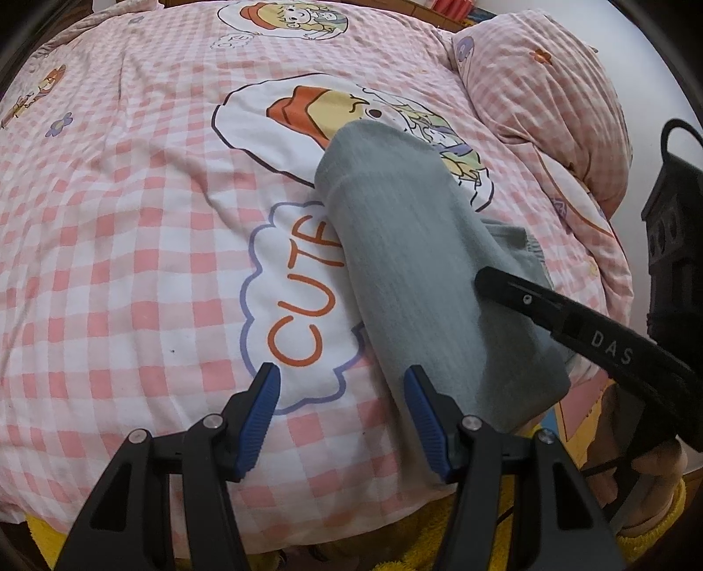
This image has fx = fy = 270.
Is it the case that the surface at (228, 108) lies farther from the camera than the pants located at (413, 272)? yes
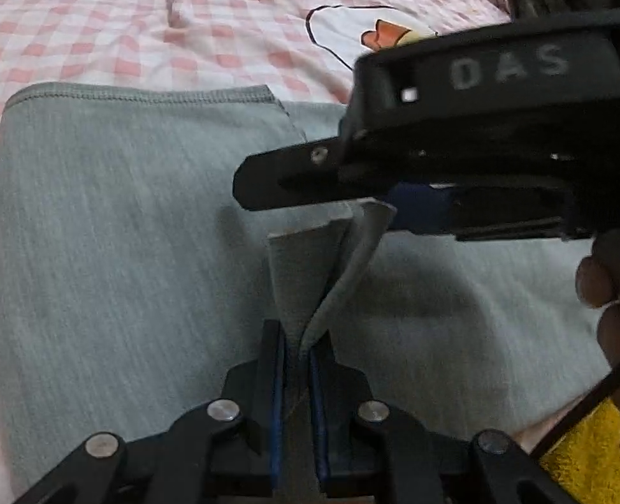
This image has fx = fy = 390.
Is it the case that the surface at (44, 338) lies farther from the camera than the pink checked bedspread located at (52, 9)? no
